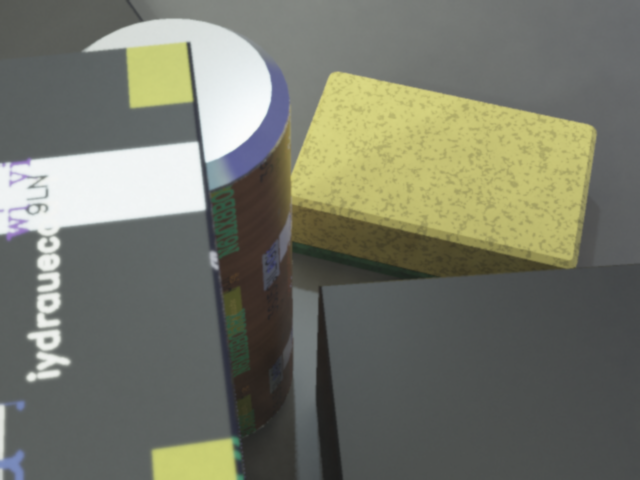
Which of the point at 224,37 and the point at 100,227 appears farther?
the point at 224,37

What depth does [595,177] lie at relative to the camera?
1.206ft

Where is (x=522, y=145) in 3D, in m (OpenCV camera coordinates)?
(0.071, -0.033, 0.335)

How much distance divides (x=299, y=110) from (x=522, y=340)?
0.171m

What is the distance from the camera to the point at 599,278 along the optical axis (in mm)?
257

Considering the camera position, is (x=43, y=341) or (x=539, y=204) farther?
(x=539, y=204)

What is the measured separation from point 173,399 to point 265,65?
0.112 meters

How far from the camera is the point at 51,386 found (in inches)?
4.57

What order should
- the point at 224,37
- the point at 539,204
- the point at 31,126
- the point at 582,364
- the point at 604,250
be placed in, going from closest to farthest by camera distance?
the point at 31,126
the point at 224,37
the point at 582,364
the point at 539,204
the point at 604,250

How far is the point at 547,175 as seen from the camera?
1.073 ft

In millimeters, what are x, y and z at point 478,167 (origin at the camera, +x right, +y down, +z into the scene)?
(54, -25, 329)

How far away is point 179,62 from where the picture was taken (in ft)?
0.486

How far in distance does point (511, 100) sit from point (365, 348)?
0.182 m

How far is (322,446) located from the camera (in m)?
0.288

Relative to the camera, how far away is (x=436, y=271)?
329 millimetres

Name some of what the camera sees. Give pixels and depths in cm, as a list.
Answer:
- sponge (437, 183): 32.4 cm

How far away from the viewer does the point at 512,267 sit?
315 mm

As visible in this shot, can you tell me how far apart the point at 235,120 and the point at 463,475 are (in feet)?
0.323
